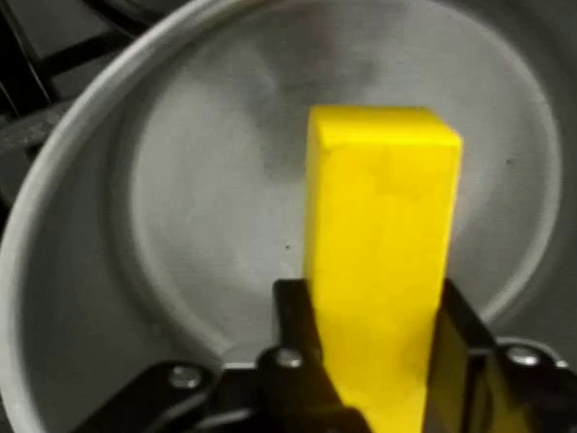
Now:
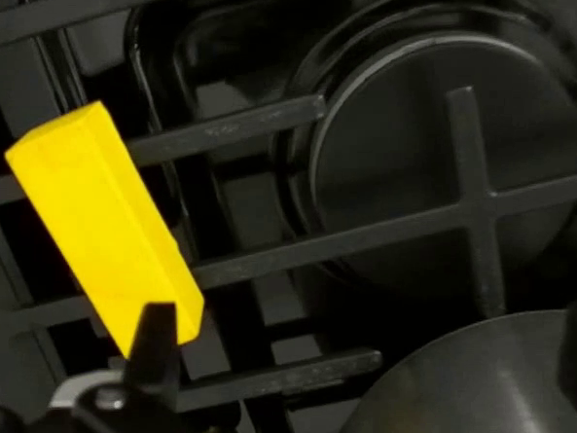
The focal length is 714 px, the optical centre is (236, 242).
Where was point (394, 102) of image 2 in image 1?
out of view
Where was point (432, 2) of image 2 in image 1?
out of view
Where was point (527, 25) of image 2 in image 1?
out of view
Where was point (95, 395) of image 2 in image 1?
on the gripper
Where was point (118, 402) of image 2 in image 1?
on the gripper
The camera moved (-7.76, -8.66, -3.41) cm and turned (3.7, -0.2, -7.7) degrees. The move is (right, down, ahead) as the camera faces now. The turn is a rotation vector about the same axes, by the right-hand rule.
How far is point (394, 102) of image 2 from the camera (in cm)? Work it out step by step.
Match in image 1: out of view, so can't triangulate
Depth ≈ 26.6 cm
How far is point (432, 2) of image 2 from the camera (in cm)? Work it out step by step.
Match in image 1: out of view, so can't triangulate
Depth ≈ 26.5 cm
